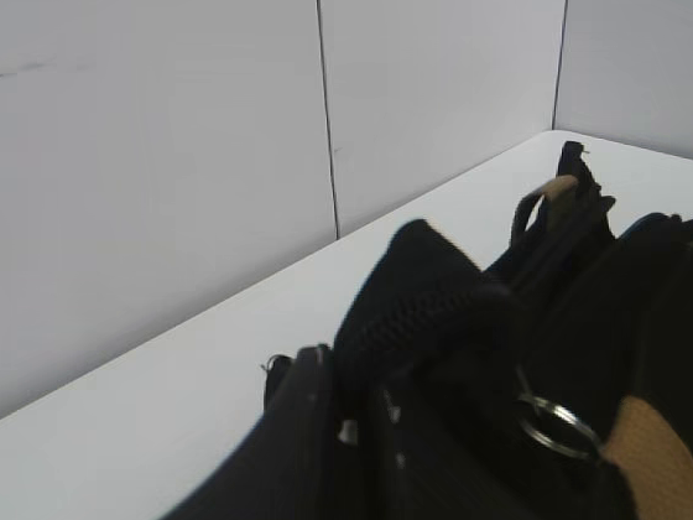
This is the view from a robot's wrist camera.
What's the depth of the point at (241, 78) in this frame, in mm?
504 mm

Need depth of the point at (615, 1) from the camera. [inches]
30.1 in

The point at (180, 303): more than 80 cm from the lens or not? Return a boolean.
false

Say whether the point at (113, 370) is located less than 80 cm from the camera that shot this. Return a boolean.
true

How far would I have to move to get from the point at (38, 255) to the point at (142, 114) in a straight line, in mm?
127 mm

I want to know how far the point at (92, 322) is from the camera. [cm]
48.7 cm

